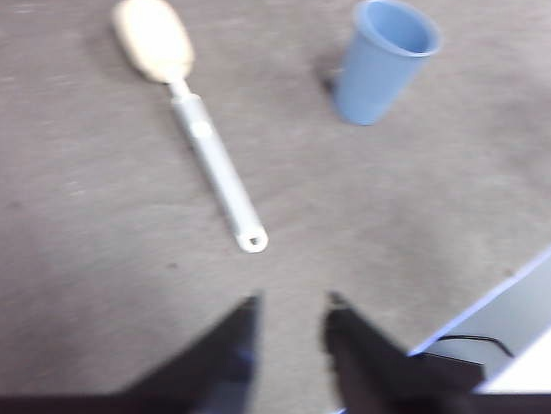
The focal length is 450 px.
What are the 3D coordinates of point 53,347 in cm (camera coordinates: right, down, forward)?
(-14.3, 9.1, 30.0)

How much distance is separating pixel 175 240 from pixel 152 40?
0.635 ft

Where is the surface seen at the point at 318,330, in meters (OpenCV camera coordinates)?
(0.034, 0.097, 0.353)

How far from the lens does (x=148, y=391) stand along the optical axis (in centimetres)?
8.0

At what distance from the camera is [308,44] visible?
55.7 centimetres

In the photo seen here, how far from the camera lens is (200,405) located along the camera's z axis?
7.8cm

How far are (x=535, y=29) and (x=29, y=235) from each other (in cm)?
80.0

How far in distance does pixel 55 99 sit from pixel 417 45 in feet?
1.145

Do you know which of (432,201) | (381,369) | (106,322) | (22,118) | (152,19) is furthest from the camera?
(432,201)

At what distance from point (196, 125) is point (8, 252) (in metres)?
0.179

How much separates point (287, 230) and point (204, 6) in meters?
0.309

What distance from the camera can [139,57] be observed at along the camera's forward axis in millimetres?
424

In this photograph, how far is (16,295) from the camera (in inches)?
12.27

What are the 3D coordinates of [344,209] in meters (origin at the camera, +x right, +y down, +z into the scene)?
(0.066, 0.002, 0.428)

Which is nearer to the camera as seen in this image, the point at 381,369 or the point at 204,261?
the point at 381,369

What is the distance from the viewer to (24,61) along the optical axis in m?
0.425

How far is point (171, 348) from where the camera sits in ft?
1.042

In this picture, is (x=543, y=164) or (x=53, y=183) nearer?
(x=53, y=183)

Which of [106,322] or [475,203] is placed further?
[475,203]

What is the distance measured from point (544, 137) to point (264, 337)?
0.472 metres

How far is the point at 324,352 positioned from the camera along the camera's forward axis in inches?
13.56

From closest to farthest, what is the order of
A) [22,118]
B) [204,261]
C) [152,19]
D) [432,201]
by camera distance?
1. [204,261]
2. [22,118]
3. [152,19]
4. [432,201]

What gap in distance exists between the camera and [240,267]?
36.6 centimetres
